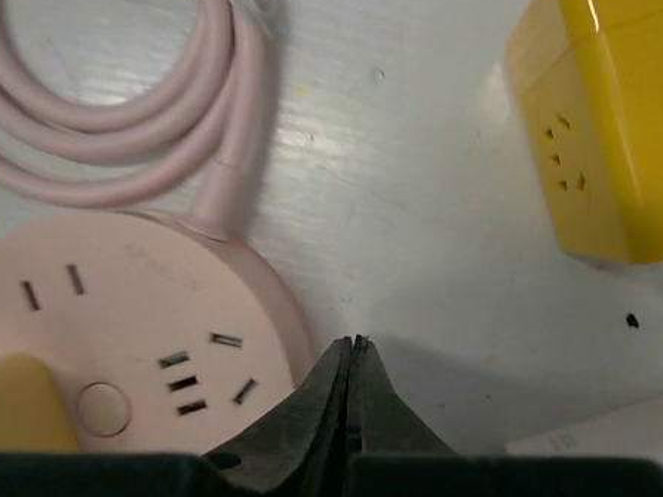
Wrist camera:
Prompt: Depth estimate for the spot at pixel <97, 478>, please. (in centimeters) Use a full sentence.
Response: From the lens, the spot at pixel <97, 478> is about 3.3cm away.

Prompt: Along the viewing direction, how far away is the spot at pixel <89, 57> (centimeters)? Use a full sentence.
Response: The spot at pixel <89, 57> sits 17.3cm from the camera.

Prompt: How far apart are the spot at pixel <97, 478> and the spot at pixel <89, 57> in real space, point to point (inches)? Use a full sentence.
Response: The spot at pixel <89, 57> lies at a distance from the spot at pixel <97, 478> of about 6.5in.

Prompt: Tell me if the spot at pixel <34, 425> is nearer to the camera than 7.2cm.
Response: No

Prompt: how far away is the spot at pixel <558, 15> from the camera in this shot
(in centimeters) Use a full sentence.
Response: The distance from the camera to the spot at pixel <558, 15> is 10.8cm.

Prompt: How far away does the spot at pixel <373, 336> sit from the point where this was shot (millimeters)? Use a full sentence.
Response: Along the camera's viewing axis, the spot at pixel <373, 336> is 167mm out.

